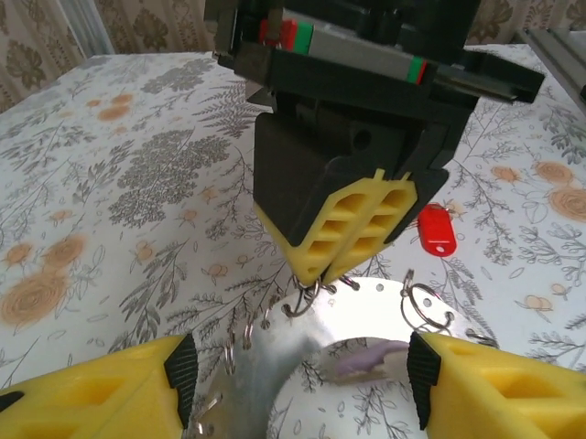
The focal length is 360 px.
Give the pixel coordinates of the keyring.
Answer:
[366, 315]

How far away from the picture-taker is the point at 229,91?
0.47 meters

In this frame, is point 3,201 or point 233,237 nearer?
point 233,237

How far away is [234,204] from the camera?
30.0 centimetres

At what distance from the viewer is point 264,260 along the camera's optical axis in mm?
253

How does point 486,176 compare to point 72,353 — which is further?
point 486,176

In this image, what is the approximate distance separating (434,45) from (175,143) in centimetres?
33.4

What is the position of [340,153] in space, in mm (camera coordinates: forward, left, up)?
(102, -13, 19)

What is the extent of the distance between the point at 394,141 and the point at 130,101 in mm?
465

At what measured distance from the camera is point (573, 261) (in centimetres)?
23.0

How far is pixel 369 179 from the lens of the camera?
110 millimetres

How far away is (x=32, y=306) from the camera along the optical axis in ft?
0.79

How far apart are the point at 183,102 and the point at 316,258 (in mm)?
390

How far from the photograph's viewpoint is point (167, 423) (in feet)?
0.25

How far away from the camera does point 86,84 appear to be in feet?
1.75

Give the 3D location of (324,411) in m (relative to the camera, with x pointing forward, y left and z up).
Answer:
(0.178, -0.014, -0.096)

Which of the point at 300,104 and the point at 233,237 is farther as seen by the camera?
the point at 233,237
